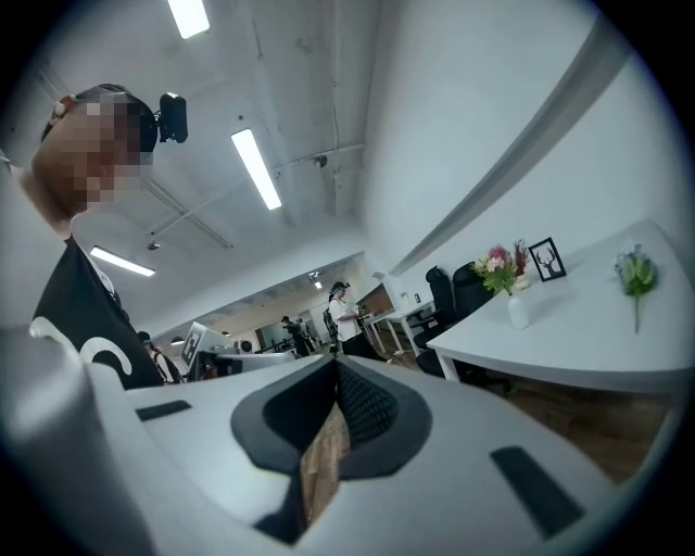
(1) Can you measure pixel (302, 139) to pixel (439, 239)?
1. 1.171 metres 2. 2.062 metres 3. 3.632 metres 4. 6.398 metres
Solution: 2
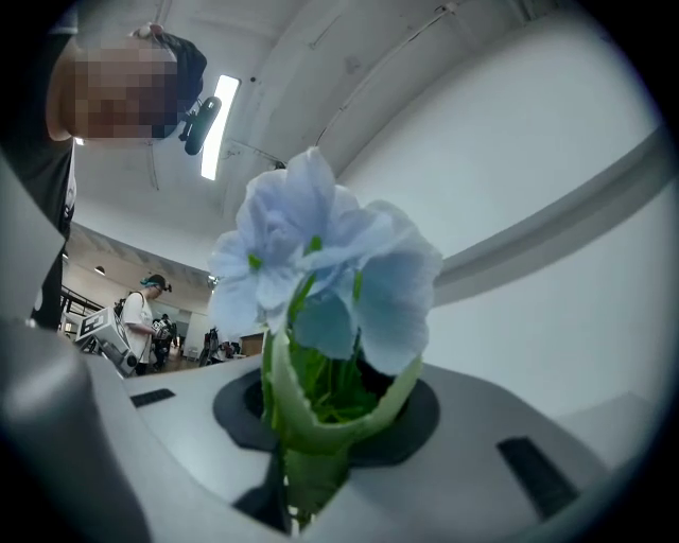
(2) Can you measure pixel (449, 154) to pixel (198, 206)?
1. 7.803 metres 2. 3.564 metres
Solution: 2
